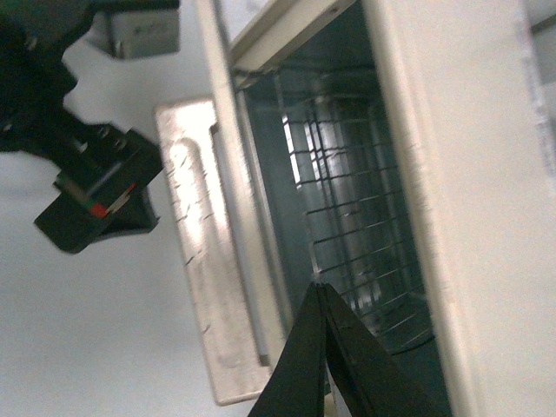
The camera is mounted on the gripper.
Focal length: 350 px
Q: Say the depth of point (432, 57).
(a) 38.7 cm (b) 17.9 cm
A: b
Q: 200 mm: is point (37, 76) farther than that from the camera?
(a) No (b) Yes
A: a
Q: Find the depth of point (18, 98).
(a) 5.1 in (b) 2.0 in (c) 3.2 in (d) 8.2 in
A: a
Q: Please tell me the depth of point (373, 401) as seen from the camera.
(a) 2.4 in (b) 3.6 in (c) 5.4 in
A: a
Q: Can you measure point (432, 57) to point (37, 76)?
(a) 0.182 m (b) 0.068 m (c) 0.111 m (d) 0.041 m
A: a
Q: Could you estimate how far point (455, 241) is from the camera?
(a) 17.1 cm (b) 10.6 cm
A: a
